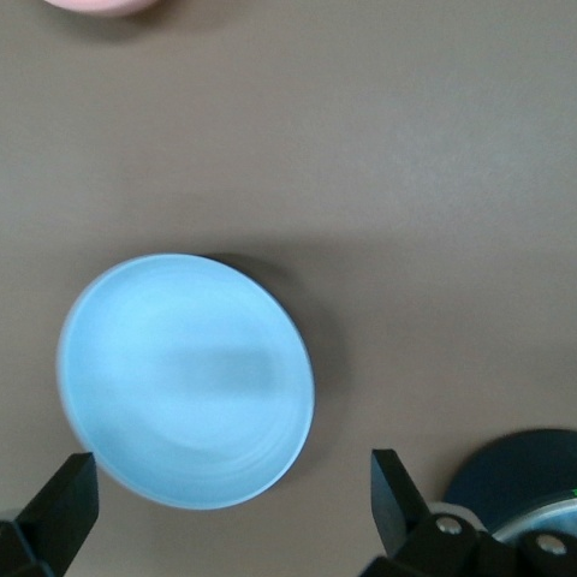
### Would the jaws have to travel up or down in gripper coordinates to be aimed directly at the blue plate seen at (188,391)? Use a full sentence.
For pointing at the blue plate seen at (188,391), the required vertical shift in the gripper's own frame is down.

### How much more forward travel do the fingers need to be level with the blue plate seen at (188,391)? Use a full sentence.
The along-axis distance from the fingertips to the blue plate seen at (188,391) works out to 20.3 centimeters.

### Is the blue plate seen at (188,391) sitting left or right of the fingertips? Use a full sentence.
The side of the gripper that the blue plate seen at (188,391) is on is the left.

